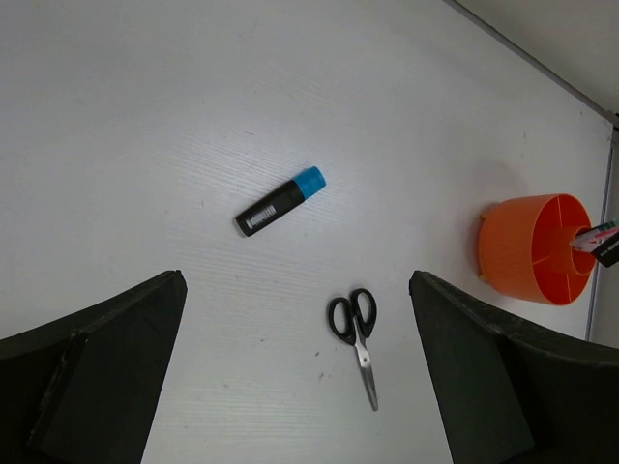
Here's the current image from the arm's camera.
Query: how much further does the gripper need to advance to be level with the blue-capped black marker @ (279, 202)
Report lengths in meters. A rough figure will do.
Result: 0.19 m
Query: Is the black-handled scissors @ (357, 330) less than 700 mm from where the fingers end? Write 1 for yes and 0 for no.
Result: 1
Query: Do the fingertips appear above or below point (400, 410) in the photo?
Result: above
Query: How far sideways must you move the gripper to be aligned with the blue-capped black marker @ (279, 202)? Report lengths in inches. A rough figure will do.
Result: 1 in to the left
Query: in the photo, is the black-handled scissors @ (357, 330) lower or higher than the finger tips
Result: lower
